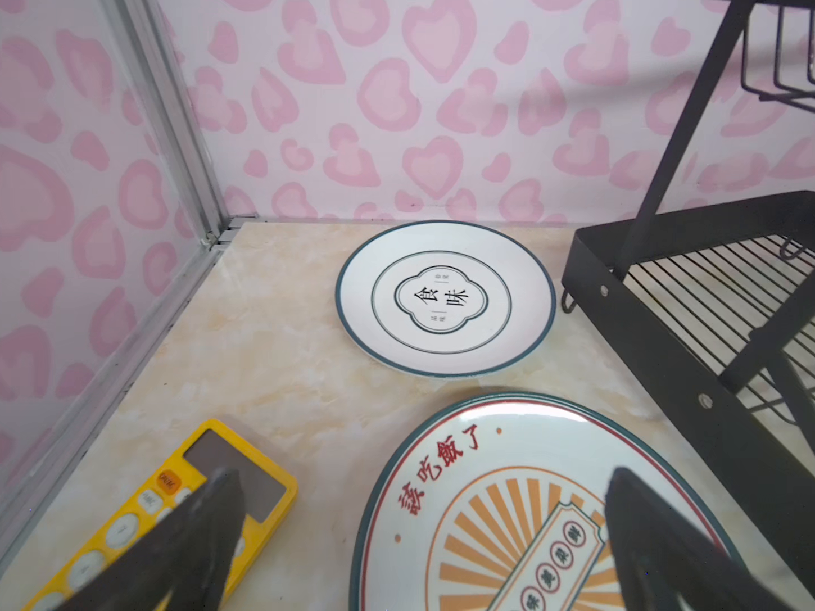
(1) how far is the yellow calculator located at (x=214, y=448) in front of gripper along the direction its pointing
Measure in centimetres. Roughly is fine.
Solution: about 11 centimetres
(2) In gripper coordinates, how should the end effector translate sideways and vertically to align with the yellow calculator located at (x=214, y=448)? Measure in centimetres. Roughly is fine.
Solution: 13 centimetres left; 12 centimetres down
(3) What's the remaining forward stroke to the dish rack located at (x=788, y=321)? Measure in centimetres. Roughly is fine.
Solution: about 9 centimetres
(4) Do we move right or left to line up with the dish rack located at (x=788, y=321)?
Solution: right
